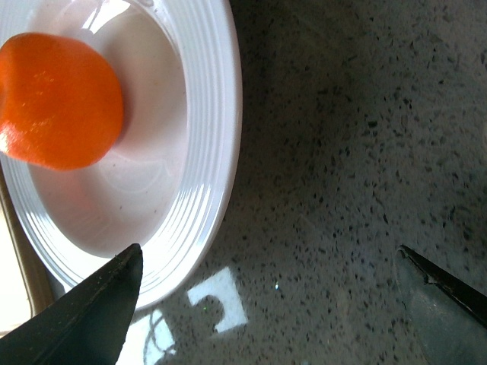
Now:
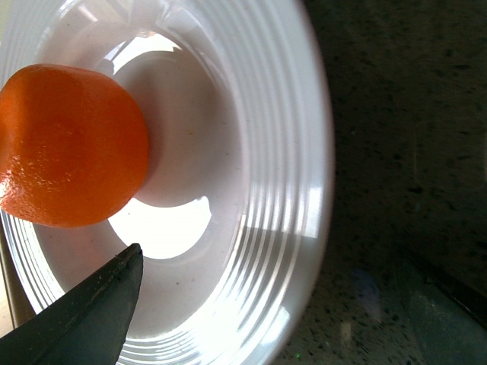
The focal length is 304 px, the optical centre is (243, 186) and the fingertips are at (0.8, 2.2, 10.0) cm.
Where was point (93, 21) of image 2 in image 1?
[71, 2]
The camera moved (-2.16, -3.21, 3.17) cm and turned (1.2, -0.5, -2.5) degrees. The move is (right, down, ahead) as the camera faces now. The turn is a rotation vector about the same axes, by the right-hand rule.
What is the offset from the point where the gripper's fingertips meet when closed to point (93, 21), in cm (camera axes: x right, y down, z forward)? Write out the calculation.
Same point in image 1: (71, 2)
Lens distortion: small, but there's too little parallax to triangulate reliably
Estimated depth ≈ 15.2 cm
Right of the camera = (x - centre x) * depth / focal length = (93 - 243) * 15.2 / 304 = -7.5 cm
Down from the camera = (y - centre y) * depth / focal length = (21 - 186) * 15.2 / 304 = -8.2 cm
From the fingertips = (right, down, depth) - fingertips = (-7.5, -8.2, 15.2) - (0.8, 2.2, 10.0) = (-8.3, -10.4, 5.2) cm
Would closing now pinch that exact spot? no
